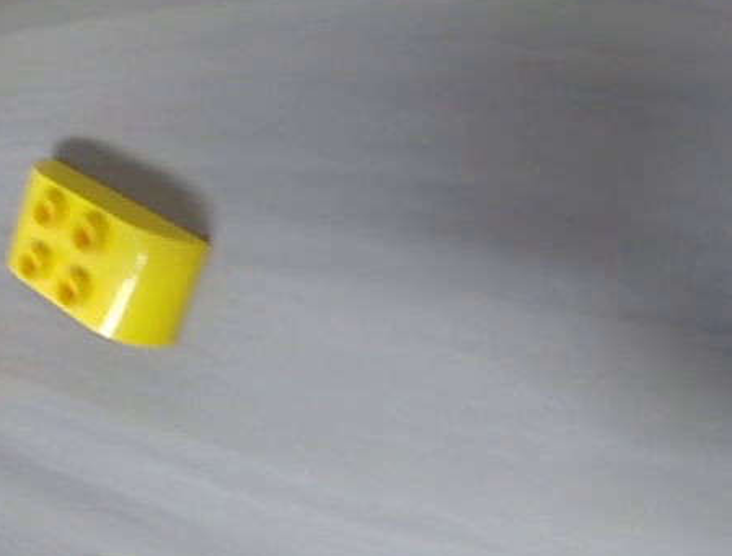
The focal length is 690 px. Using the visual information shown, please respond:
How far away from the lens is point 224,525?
0.614 feet

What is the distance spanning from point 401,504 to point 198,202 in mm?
95

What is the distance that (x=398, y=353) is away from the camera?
165 millimetres

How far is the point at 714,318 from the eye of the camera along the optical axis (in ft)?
0.455

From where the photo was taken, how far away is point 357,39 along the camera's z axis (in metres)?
0.160

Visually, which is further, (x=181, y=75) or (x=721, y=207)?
(x=181, y=75)

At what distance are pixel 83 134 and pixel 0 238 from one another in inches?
2.00

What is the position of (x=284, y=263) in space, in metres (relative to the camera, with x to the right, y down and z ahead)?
(-0.020, -0.004, 0.172)

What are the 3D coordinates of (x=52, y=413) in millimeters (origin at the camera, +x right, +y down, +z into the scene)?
(-101, 44, 206)

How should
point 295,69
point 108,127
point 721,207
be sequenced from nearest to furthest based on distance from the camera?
point 721,207 → point 295,69 → point 108,127

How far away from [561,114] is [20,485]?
0.212 meters

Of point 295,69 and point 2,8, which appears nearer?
point 295,69

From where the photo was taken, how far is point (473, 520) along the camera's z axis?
0.532ft

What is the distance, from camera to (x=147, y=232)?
0.547 feet

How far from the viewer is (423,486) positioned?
0.166 metres

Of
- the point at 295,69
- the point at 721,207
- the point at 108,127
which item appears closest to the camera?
the point at 721,207

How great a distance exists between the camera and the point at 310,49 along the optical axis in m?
0.164

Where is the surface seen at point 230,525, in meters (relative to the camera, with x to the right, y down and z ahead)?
(-0.037, 0.071, 0.186)

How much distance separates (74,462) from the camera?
0.205 meters

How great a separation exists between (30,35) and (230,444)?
5.68 inches

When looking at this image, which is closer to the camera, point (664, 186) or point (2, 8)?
point (664, 186)
